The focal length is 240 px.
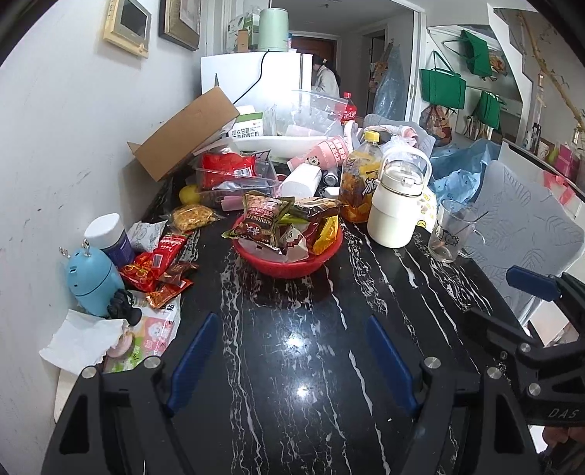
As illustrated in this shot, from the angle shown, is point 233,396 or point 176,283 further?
point 176,283

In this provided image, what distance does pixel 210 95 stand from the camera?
16.32 inches

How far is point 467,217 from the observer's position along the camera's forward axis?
0.385 meters

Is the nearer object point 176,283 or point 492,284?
point 176,283

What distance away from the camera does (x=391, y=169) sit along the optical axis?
38.5 centimetres

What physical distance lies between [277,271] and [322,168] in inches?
16.71

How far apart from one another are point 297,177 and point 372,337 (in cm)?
50.0

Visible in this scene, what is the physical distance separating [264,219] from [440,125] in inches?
82.84

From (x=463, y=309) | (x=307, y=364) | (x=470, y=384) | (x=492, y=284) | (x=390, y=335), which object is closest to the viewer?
(x=470, y=384)

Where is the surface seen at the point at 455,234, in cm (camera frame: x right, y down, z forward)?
(30.4, -1.0, 37.0)

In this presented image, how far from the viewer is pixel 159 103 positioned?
594mm

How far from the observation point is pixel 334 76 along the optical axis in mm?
2276

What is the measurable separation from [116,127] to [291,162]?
48.0 cm

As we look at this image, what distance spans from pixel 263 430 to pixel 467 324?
218mm

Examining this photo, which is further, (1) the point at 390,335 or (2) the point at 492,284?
(2) the point at 492,284

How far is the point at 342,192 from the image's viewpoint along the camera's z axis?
498 millimetres

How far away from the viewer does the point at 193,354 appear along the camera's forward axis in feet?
0.262

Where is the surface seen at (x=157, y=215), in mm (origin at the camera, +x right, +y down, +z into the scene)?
(-333, -58, 520)

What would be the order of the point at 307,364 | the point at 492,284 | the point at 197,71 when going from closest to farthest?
the point at 307,364 < the point at 492,284 < the point at 197,71

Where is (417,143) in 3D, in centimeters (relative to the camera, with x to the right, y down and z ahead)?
(40.0, -30.7, 64.7)

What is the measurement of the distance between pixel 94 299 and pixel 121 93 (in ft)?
1.503

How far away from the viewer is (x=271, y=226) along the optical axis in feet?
1.084

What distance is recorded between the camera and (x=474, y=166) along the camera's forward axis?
132.2 centimetres
